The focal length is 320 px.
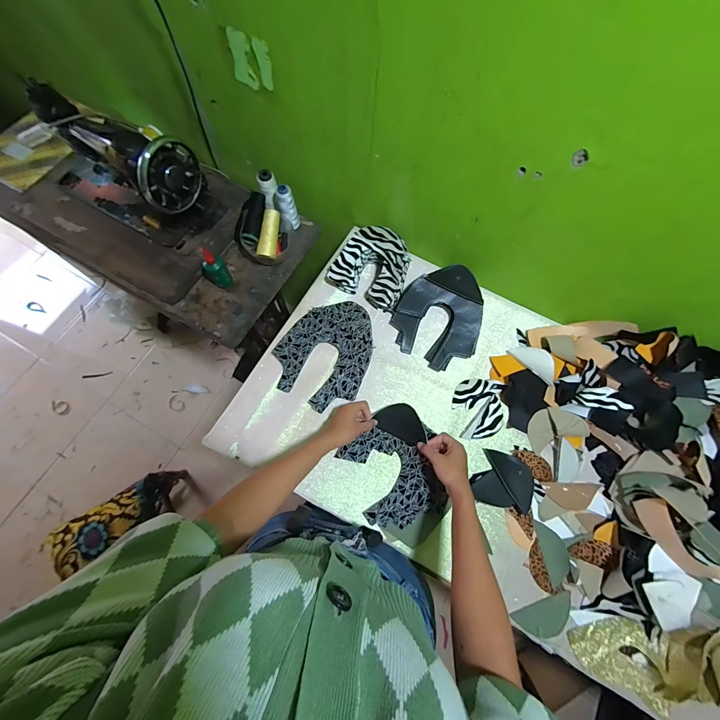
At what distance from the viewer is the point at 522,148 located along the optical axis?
0.467 meters

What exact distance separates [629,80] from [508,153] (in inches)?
5.89

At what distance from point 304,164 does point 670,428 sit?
2.905ft

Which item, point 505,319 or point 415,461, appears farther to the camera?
point 505,319

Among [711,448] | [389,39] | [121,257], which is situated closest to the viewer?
[389,39]

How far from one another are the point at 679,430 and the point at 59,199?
143.7 cm

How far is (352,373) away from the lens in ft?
2.200

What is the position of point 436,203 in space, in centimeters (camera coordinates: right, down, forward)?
(15.2, -31.3, 62.9)

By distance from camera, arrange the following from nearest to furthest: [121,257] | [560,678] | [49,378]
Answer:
[121,257], [560,678], [49,378]

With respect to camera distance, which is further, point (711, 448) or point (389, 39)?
point (711, 448)

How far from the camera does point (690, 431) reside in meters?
0.564

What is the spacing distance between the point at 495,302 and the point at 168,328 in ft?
4.694

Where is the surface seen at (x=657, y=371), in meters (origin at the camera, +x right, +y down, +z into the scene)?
(0.563, 0.021, 0.595)

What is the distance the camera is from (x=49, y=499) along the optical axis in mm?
1211

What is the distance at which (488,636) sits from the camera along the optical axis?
1.120 feet

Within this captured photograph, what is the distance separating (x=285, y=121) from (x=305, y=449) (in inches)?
24.67

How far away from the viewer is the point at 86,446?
4.235 feet

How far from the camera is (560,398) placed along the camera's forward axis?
654mm

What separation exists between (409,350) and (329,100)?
48.5 cm

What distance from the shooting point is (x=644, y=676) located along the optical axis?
0.513m

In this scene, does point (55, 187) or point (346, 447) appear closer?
point (346, 447)

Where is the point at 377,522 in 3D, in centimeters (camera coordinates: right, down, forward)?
(3.2, 30.2, 58.4)

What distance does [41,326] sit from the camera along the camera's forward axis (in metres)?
1.572
